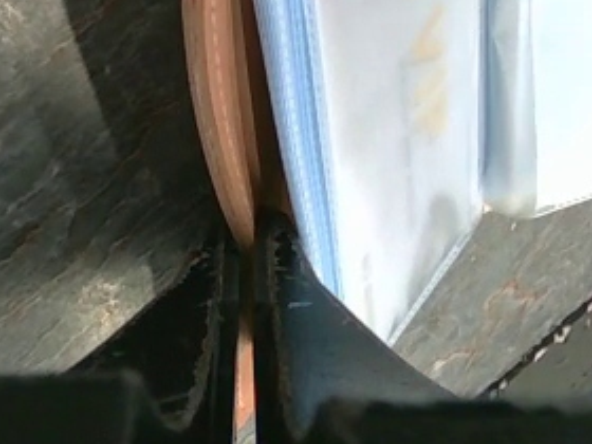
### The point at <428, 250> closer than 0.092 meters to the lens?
no

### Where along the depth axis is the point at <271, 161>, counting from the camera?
13.6 centimeters

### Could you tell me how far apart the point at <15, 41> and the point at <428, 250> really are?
10.3 centimeters

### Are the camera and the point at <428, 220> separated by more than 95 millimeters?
yes

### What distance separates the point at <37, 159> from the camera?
12.0 centimeters

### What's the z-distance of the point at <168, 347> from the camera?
8.9 centimeters

